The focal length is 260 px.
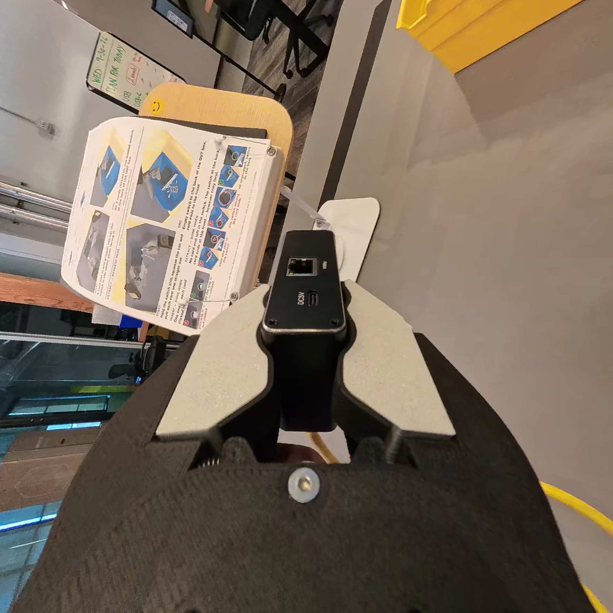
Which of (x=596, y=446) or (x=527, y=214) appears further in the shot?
(x=527, y=214)

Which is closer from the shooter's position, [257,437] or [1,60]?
[257,437]

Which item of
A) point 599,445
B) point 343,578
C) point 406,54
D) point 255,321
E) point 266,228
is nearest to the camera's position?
point 343,578

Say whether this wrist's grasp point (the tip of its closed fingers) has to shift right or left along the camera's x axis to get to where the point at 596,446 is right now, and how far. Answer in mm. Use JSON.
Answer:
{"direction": "right", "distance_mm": 211}

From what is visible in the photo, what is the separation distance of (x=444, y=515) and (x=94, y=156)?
25.09 inches

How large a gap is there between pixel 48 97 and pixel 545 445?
16.763 feet

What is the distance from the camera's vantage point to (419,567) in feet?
0.130

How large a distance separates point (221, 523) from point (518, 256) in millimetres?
308

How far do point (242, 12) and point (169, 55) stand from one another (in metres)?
3.240

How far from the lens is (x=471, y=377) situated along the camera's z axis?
10.22 inches

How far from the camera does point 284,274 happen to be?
0.110m

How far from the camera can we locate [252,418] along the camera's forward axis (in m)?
0.068

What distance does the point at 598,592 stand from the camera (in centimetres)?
17.6

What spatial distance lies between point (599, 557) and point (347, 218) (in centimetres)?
44.5

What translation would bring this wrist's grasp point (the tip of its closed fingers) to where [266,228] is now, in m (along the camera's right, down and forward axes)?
(-0.055, -0.096, 0.208)

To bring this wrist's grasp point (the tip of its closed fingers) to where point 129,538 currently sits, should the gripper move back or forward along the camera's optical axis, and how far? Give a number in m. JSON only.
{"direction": "back", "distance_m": 0.100}

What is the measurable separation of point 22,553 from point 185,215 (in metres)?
6.477

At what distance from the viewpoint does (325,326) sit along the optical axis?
84mm

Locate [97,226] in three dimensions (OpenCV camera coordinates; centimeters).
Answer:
(-33.1, -12.6, 40.7)

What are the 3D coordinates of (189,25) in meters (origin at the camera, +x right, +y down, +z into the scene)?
(-1.015, -2.434, 2.225)

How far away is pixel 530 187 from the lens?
247mm

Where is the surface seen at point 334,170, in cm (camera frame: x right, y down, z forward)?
(5.5, -27.3, 51.4)

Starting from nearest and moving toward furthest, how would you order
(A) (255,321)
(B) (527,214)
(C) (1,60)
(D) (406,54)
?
1. (A) (255,321)
2. (B) (527,214)
3. (D) (406,54)
4. (C) (1,60)

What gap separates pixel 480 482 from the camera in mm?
53

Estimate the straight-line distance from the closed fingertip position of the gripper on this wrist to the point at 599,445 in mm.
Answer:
244

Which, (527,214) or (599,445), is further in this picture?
(527,214)

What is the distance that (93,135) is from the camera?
0.468 metres
